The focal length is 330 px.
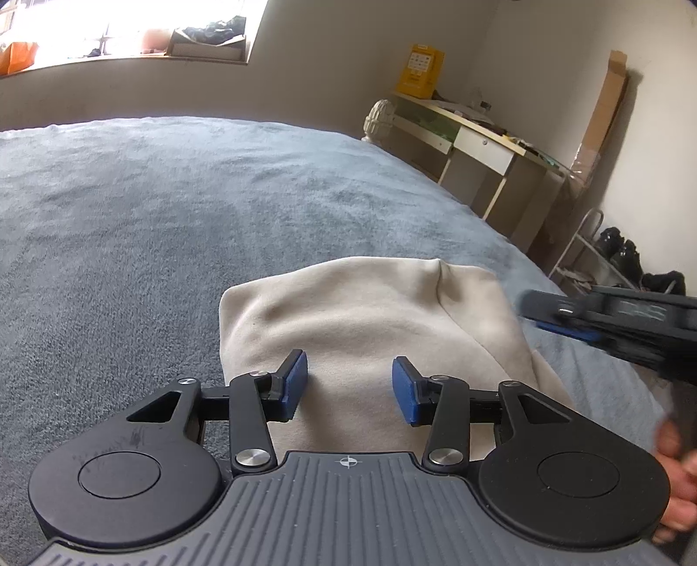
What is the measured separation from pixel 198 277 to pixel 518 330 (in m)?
0.26

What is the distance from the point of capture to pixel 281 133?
64.6cm

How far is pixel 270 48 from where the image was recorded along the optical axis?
1.07 m

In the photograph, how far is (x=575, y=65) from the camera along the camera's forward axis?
0.93 metres

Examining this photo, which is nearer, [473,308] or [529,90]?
[473,308]

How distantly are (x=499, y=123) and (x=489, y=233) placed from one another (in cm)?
112.7

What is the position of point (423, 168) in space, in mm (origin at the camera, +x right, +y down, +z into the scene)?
(357, -583, 1502)

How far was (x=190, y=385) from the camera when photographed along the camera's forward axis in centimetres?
8.5

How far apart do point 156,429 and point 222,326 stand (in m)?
0.12

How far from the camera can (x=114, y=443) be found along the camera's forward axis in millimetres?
52

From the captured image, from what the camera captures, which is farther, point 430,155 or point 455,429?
point 430,155

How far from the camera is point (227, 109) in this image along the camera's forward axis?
1176 millimetres

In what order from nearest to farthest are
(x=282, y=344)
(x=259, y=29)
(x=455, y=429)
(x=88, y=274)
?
(x=455, y=429) → (x=282, y=344) → (x=88, y=274) → (x=259, y=29)

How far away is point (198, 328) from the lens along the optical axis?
0.672ft

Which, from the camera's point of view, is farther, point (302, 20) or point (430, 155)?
point (430, 155)

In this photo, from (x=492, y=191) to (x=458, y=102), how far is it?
65.5 cm

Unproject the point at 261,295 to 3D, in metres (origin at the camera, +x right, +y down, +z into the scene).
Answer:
(-0.052, 0.005, 0.182)

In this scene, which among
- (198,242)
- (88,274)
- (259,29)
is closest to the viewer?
(88,274)

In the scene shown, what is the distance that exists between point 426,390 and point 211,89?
145.4 centimetres

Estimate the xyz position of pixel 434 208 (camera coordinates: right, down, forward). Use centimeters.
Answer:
(15.0, -14.2, 56.2)

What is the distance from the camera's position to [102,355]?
15.8 cm

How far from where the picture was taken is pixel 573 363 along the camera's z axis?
0.31 metres

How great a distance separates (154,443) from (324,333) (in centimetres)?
11.9
